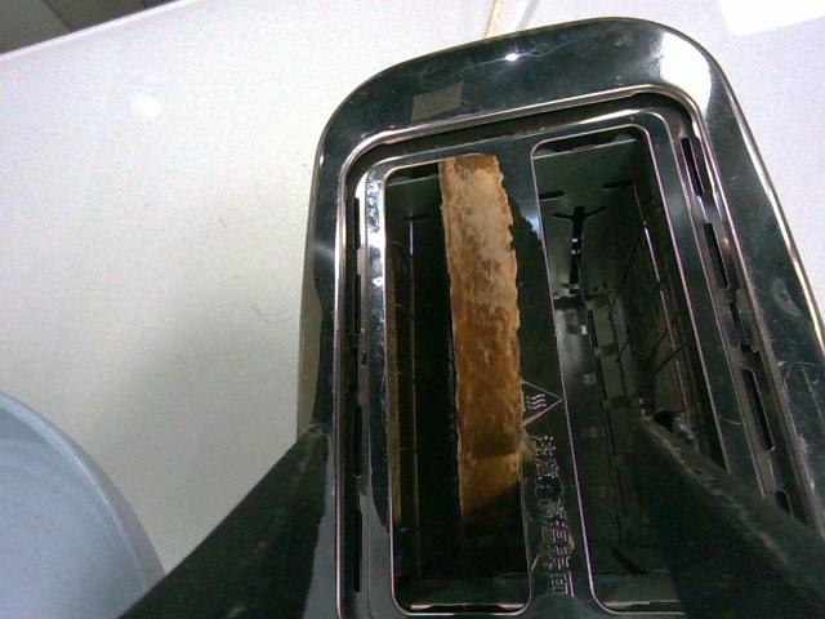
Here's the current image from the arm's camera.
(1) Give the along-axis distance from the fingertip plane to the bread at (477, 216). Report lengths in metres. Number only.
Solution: 0.059
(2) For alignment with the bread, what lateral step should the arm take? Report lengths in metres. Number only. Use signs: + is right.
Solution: +0.009
